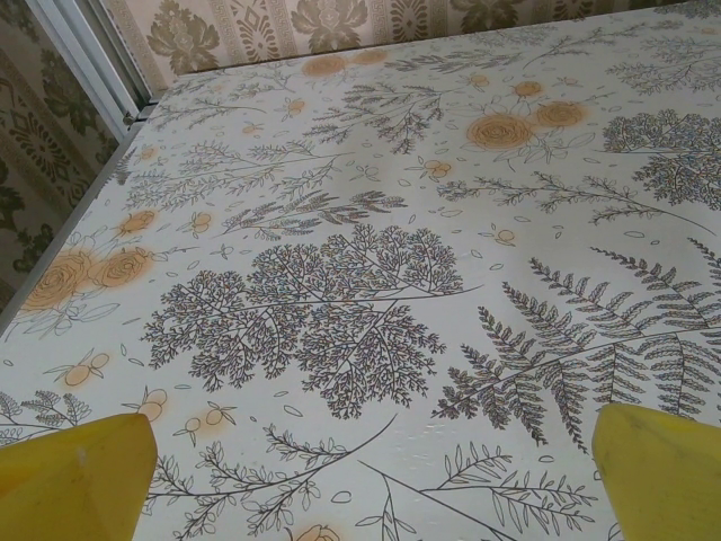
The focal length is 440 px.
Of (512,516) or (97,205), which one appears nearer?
(512,516)

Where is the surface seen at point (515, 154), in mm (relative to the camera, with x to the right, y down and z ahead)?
(90, -69, 261)

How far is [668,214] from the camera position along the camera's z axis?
0.21 metres

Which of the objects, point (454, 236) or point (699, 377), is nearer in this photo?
point (699, 377)

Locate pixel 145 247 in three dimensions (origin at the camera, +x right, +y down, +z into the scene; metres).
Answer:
(-0.130, -0.014, 0.259)

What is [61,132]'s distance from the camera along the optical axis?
38.1 cm

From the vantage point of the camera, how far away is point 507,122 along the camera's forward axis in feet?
0.93

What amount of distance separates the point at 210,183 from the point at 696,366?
279 mm

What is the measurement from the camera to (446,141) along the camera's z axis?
28.1 cm

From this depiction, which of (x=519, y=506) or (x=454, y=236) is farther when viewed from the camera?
(x=454, y=236)

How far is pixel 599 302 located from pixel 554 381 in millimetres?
44

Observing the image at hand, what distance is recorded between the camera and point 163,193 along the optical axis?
29.3 centimetres

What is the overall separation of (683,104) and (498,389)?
0.758 ft

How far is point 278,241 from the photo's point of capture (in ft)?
0.80

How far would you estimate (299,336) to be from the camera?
0.657ft

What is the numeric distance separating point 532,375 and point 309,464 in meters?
0.09

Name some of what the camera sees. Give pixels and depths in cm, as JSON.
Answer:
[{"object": "floral tablecloth", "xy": [339, 225], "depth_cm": 24.5}]

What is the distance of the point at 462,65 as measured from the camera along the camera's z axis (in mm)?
346
